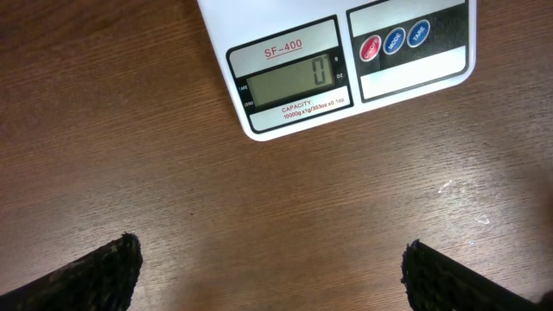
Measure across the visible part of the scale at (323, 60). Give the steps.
Physical size ≈ 15.6 cm
Edge pixels: (221, 70), (472, 70)
Size in pixels = 472 - 221 = 251 px
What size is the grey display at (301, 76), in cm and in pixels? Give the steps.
Physical size ≈ 5.2 cm
Edge pixels: (250, 92), (331, 68)
Size in pixels = √((331 - 250)² + (92 - 68)²) = 84 px
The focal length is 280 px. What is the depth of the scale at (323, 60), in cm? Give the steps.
Distance = focal length × physical size / size in pixels = 280 × 15.6 / 251 = 17.4 cm
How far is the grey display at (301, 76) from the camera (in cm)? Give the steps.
Distance = focal length × physical size / size in pixels = 280 × 5.2 / 84 = 17.3 cm
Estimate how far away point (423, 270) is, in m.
0.09
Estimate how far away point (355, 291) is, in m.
0.24
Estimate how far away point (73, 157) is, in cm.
21.0
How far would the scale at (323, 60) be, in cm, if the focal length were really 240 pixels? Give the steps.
Distance = focal length × physical size / size in pixels = 240 × 15.6 / 251 = 14.9 cm
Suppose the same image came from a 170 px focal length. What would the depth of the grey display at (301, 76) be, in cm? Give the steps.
Distance = focal length × physical size / size in pixels = 170 × 5.2 / 84 = 10.5 cm
